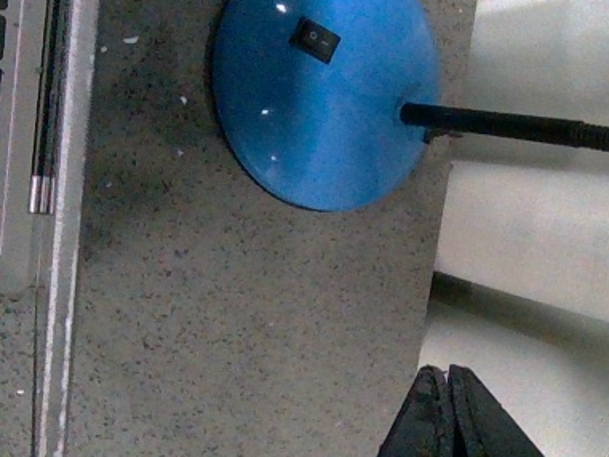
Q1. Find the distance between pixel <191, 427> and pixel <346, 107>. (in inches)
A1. about 7.3 inches

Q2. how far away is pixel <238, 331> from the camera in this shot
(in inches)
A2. about 13.5 inches

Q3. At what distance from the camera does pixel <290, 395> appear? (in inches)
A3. about 14.5 inches

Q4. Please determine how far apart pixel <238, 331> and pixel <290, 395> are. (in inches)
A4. about 2.2 inches

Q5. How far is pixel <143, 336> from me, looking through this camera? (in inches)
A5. about 12.4 inches

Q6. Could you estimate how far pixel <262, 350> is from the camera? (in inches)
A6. about 13.9 inches

